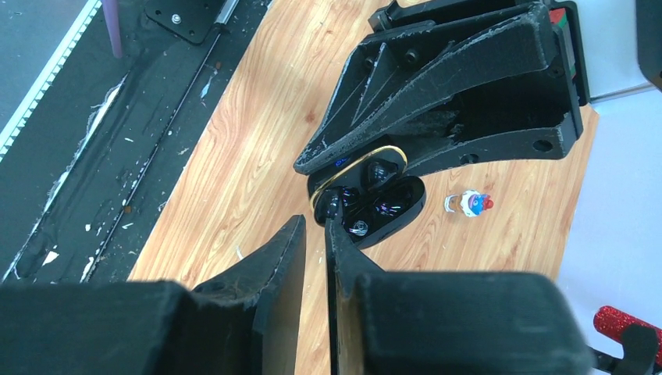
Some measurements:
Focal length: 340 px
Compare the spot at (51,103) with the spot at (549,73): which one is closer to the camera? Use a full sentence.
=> Of the spot at (549,73) and the spot at (51,103), the one nearer the lens is the spot at (549,73).
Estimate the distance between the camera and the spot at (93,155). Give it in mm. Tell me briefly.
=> The spot at (93,155) appears at a camera distance of 365mm.
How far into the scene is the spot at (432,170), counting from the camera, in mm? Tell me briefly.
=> From the lens, the spot at (432,170) is about 173mm away.
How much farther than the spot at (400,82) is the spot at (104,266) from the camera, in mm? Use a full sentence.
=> Relative to the camera, the spot at (104,266) is deeper than the spot at (400,82) by 203mm.
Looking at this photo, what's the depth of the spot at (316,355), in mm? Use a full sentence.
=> In camera coordinates, the spot at (316,355) has a depth of 460mm.
